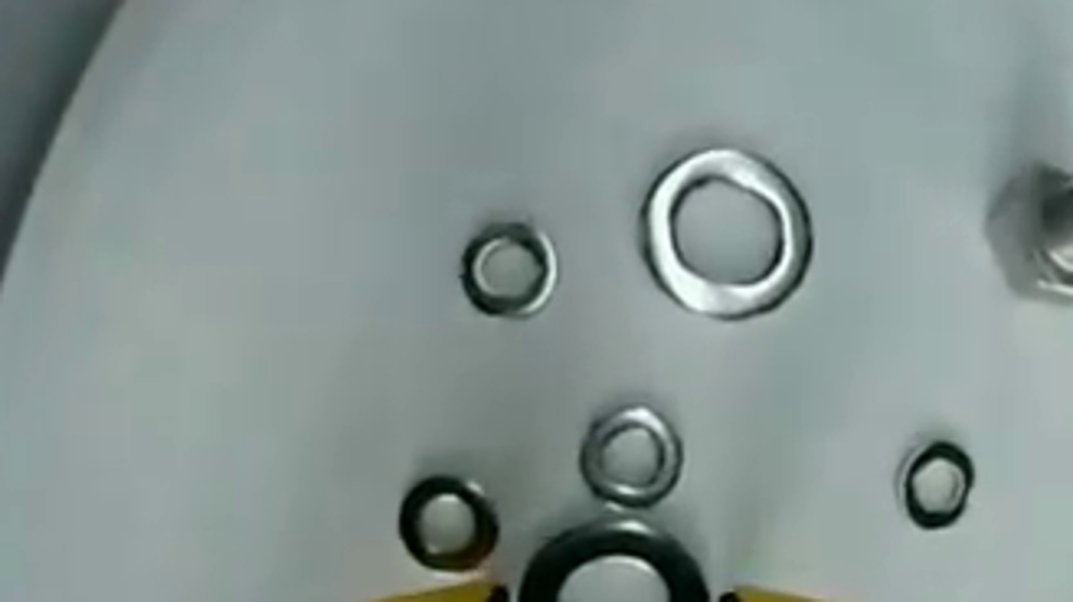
What's the minimum gripper opening that fits around the small washer at pixel x=626, y=423 (centimeters)? Round it. Digits only.
Answer:
2
How much is the distance from the small washer at pixel x=626, y=423 to the large bolt at pixel x=1061, y=227 (centimeters)? Round it. Digits only.
Answer:
10
